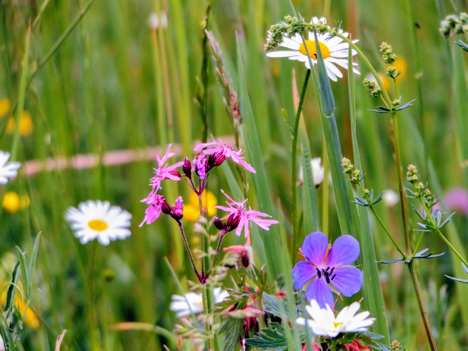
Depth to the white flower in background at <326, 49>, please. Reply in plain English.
0.385 m, roughly.
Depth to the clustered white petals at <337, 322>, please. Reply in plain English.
0.322 m, roughly.
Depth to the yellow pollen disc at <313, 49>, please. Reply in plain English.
0.384 m, roughly.
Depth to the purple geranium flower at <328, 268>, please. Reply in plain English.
0.342 m, roughly.
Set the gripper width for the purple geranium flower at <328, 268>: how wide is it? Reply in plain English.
Maybe 0.034 m.
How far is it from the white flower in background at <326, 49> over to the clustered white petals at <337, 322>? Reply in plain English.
0.147 m or so.
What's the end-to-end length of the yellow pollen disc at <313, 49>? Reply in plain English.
0.016 m, roughly.
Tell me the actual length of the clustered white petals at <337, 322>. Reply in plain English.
About 0.034 m, I think.
